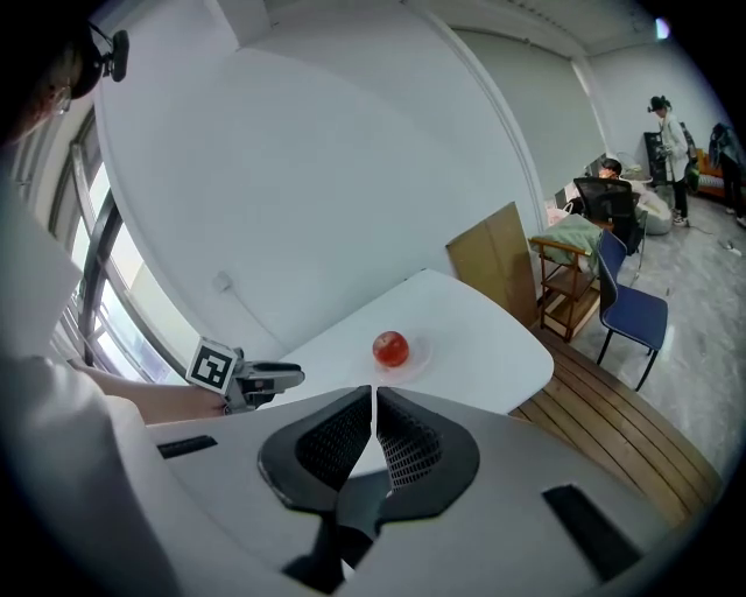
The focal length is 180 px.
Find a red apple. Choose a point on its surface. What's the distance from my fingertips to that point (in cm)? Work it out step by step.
Where the fingertips would meet: pixel (364, 381), depth ≈ 10.7 cm
Red apple: pixel (389, 346), depth ≈ 35.5 cm
Ahead = object depth − fingertip depth = 35.5 − 10.7 = 24.8 cm
Right of the fingertips ≈ 3.6 cm
Down from the fingertips ≈ 4.6 cm
Distance = √(ahead² + right² + down²) = √(24.8² + 3.6² + 4.6²) = 25.5 cm
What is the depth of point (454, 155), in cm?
72.0
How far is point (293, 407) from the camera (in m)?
0.073
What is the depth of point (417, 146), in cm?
67.9
